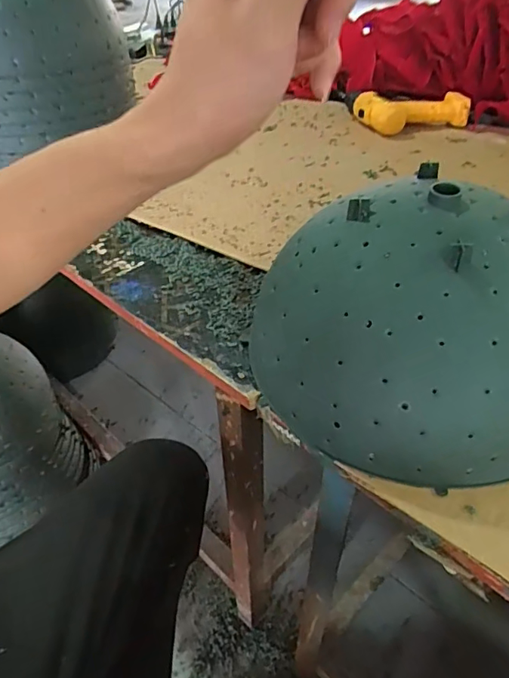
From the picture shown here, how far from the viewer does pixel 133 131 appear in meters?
0.242

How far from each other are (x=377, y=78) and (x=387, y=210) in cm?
79.5

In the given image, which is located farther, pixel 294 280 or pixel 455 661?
pixel 455 661

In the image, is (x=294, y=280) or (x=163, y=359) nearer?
(x=294, y=280)

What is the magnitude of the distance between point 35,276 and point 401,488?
294 mm

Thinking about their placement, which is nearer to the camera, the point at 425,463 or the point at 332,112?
the point at 425,463

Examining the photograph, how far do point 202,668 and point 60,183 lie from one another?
0.972 metres

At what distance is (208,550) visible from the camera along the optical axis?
38.20 inches

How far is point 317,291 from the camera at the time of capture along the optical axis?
393mm

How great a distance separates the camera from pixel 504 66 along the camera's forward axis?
2.945ft

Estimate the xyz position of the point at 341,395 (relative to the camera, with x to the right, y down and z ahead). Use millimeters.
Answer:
(64, 42, 378)

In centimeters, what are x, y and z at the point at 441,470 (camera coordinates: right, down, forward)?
(13.8, 9.7, 37.8)

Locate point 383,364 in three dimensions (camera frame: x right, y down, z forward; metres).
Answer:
(0.090, 0.018, 0.357)

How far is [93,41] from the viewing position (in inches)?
29.02

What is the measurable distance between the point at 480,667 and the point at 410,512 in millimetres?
814

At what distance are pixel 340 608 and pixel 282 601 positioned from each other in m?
0.185

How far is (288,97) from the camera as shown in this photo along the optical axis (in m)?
1.066

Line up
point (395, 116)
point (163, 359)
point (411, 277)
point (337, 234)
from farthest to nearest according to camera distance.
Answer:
point (163, 359)
point (395, 116)
point (337, 234)
point (411, 277)

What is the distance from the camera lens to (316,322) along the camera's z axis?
1.267ft

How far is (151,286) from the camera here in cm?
59.3

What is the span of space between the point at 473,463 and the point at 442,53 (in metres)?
0.886

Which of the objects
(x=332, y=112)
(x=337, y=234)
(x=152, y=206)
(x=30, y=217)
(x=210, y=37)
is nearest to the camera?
(x=210, y=37)

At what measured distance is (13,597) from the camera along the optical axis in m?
0.460
